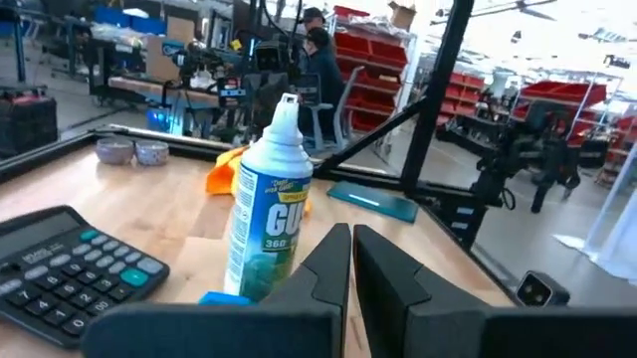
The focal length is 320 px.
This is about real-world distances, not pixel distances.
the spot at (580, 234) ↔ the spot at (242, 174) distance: 399.3 centimeters
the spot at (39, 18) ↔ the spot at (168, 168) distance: 510.8 centimeters
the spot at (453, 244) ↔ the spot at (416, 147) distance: 28.6 centimeters
